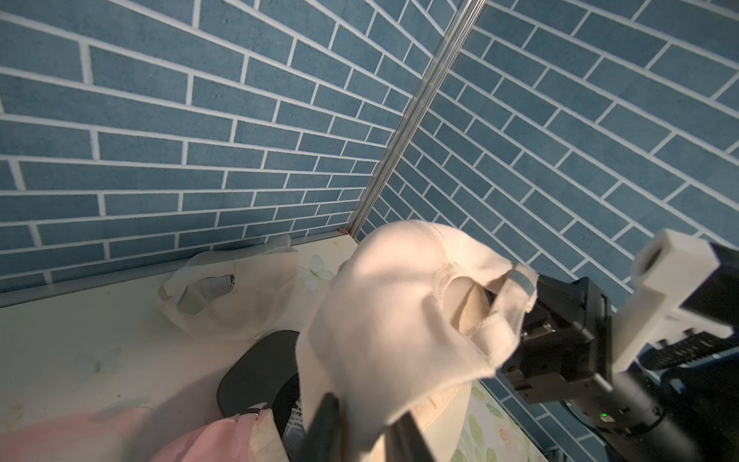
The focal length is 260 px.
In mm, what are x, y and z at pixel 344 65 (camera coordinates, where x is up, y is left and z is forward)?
(294, 29, 445)

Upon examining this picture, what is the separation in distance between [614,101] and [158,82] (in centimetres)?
68.4

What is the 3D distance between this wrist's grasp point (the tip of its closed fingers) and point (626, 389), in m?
0.214

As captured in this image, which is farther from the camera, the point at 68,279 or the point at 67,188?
the point at 68,279

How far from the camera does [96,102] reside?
0.271 m

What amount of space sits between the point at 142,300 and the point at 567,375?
20.62 inches

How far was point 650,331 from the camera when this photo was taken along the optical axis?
0.164m

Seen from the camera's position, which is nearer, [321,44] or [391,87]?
[321,44]

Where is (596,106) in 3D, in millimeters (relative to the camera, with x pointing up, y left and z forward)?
(234, -416, 456)

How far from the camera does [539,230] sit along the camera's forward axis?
0.542 m

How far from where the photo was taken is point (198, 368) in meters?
0.363

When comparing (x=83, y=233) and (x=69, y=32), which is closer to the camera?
(x=69, y=32)

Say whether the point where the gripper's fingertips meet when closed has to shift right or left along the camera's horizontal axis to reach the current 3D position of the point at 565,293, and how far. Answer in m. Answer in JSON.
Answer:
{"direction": "right", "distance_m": 0.166}

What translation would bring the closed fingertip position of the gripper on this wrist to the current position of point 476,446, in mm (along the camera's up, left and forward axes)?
(-305, -222, 398)

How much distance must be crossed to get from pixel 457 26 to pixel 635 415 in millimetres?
655

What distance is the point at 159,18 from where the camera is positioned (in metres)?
0.264

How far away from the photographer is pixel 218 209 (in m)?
0.476

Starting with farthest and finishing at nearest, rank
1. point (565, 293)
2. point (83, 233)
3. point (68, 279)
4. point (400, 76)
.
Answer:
1. point (400, 76)
2. point (68, 279)
3. point (83, 233)
4. point (565, 293)

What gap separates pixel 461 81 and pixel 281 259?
53.9 centimetres

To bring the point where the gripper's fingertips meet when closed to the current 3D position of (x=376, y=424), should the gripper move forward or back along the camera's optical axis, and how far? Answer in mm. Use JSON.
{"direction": "back", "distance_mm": 22}

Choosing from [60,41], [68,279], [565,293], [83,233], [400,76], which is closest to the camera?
[565,293]

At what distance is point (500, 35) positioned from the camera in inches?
20.62

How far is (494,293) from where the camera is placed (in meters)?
0.173

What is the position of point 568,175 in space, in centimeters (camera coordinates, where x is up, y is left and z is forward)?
(13.0, -40.0, 49.6)

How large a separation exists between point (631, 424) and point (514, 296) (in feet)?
0.456

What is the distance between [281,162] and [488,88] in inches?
18.20

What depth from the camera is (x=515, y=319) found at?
0.159 meters
